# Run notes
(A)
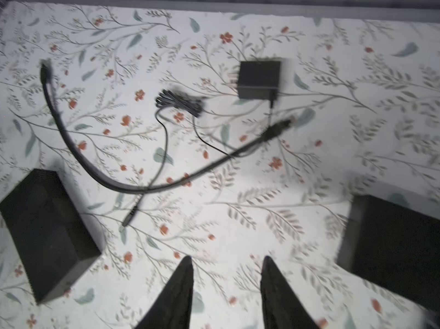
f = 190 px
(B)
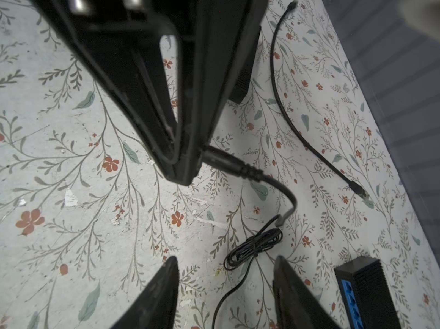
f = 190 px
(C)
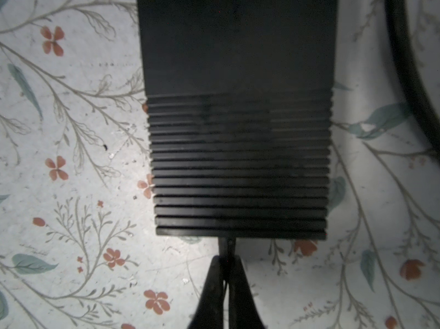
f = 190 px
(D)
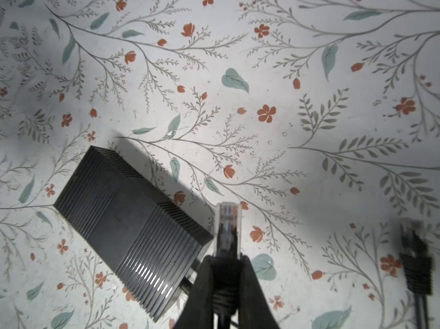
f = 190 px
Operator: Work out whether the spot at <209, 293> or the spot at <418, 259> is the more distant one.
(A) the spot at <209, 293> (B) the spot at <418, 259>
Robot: B
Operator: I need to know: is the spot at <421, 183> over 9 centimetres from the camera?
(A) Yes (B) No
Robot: A
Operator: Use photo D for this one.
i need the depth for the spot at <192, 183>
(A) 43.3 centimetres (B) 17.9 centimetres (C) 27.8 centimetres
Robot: B
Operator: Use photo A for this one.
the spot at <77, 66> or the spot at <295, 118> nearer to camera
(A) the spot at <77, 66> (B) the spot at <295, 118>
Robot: B
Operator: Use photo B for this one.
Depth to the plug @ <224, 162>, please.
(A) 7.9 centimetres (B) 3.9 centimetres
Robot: A
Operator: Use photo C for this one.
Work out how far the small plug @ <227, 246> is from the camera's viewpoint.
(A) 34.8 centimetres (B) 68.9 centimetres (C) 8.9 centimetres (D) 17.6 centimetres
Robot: C
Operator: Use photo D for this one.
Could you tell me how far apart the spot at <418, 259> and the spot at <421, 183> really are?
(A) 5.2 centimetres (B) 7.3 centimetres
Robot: A
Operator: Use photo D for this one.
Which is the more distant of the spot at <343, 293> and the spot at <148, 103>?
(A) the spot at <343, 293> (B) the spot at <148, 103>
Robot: B
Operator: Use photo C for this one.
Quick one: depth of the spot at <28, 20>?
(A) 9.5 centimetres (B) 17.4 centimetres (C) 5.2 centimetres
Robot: A
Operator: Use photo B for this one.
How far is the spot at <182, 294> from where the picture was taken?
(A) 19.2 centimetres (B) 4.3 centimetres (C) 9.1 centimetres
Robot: A
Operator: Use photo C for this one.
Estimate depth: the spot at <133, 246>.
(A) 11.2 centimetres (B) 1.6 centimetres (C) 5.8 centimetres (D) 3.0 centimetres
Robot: A
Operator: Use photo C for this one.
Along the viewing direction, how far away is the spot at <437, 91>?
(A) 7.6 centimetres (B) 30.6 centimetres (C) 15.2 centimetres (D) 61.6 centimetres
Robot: A
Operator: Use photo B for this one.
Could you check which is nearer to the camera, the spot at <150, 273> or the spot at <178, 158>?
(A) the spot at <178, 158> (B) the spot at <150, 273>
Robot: A
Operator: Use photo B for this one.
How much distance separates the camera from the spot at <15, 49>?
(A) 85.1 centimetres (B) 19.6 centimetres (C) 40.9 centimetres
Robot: B
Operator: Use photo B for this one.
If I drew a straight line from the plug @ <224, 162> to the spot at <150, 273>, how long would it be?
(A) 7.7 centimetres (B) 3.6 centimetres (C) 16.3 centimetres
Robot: C
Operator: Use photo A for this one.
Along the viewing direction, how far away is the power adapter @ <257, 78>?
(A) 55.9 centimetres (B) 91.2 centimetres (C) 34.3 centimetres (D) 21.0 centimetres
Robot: D
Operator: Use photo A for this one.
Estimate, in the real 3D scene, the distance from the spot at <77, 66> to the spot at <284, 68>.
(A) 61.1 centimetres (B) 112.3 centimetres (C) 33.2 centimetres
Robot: C
